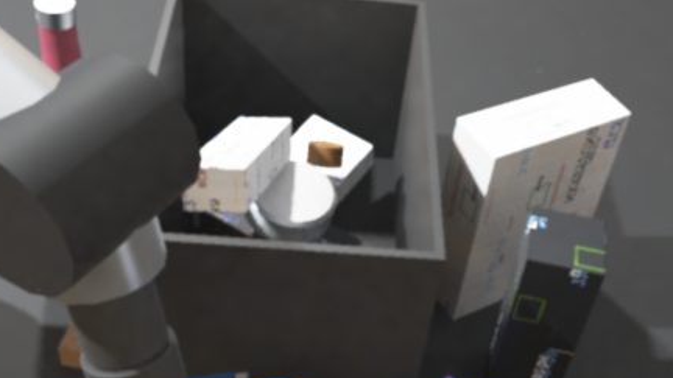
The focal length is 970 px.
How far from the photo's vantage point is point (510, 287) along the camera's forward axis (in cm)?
88.1

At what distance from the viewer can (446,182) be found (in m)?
0.940

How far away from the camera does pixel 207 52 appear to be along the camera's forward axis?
1.089 m

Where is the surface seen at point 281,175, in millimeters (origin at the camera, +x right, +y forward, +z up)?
(-52, 938, 13)

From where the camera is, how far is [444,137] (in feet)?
4.033

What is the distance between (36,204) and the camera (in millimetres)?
538

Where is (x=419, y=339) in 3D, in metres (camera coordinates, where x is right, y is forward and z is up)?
(0.072, 0.833, -0.131)

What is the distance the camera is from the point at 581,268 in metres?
0.788

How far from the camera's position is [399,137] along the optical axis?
1127 millimetres

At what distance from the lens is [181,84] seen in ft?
3.579

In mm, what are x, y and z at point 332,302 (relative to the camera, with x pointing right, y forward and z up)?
(-3, 801, -94)

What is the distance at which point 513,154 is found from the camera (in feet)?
2.838
